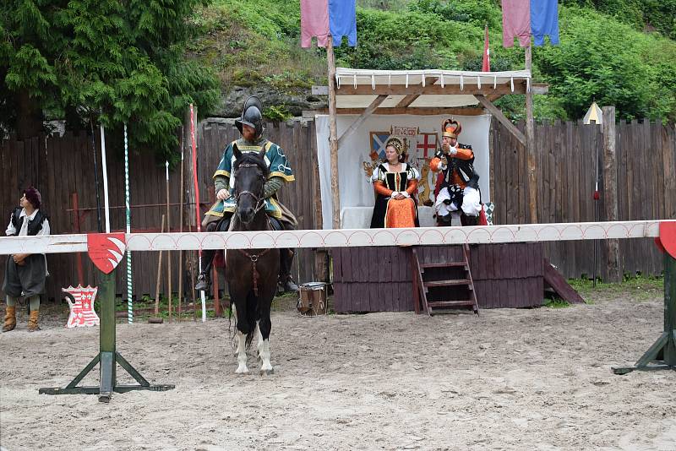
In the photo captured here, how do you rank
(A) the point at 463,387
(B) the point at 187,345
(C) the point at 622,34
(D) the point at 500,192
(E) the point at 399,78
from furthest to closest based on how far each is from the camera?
1. (C) the point at 622,34
2. (D) the point at 500,192
3. (E) the point at 399,78
4. (B) the point at 187,345
5. (A) the point at 463,387

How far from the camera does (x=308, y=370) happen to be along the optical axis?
22.6 feet

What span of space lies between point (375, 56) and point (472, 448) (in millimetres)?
15087

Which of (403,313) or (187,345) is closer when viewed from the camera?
(187,345)

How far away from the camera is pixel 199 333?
8891 mm

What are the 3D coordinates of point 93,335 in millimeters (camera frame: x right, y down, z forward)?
(-2810, 1267, 8891)

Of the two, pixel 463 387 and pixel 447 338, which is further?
pixel 447 338

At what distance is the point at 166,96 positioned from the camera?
9.98m

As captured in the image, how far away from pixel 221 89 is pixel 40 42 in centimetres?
543

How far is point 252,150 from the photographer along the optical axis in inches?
277

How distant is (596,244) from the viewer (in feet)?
38.0

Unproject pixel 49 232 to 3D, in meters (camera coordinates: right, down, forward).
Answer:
(-3.62, 0.09, 9.72)

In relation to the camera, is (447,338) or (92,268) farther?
(92,268)

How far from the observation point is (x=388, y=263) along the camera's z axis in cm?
992

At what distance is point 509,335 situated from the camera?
323 inches

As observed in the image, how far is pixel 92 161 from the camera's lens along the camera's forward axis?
35.2ft

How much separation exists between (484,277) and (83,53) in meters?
5.80

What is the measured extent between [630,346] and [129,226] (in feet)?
20.6

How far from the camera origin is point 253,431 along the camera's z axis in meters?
4.95

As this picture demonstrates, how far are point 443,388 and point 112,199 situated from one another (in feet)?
21.0

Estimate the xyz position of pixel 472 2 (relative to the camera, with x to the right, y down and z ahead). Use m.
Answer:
(3.99, -6.59, 22.89)

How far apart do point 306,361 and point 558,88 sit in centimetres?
1273

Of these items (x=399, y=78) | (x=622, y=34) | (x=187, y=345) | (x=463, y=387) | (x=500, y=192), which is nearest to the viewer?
(x=463, y=387)
